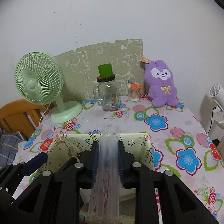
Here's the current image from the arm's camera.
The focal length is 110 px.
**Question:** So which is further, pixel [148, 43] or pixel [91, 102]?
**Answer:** That's pixel [91, 102].

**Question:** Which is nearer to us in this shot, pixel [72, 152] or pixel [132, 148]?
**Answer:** Pixel [132, 148].

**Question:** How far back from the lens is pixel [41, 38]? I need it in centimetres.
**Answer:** 36.4 cm.

